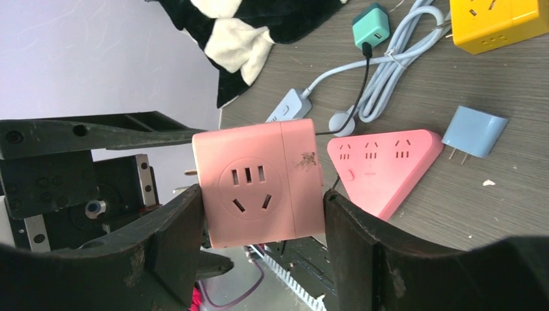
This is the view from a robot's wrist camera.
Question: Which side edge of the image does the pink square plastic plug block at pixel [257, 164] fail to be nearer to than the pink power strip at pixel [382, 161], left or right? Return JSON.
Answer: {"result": "right"}

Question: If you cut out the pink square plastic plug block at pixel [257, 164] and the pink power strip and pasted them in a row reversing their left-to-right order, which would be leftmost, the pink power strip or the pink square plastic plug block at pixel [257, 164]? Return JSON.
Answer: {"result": "the pink power strip"}

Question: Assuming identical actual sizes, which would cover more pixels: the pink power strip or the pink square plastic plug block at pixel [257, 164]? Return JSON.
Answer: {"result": "the pink square plastic plug block"}

